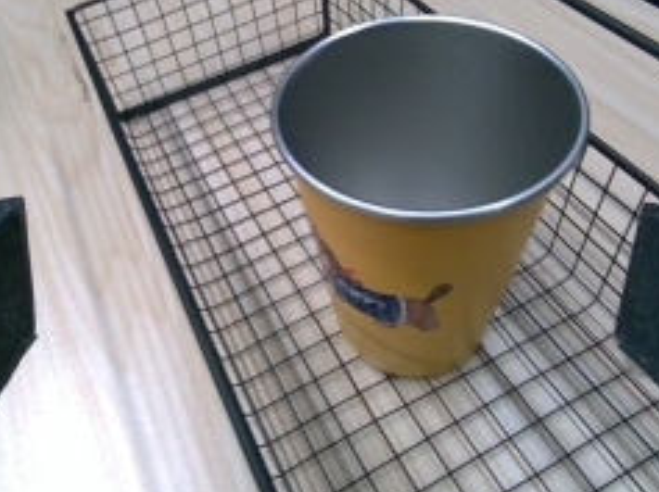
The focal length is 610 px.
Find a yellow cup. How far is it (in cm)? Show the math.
Pixel: (429, 109)
Edge pixels: (333, 298), (483, 23)
Apparent size = √((483 - 333)² + (298 - 23)²) = 313 px
True size ≈ 10.2 cm
Distance from the camera = focal length · true size / apparent size = 610 · 10.2 / 313 = 19.9 cm
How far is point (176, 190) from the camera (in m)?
0.32
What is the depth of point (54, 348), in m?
0.26
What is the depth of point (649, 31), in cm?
35.1
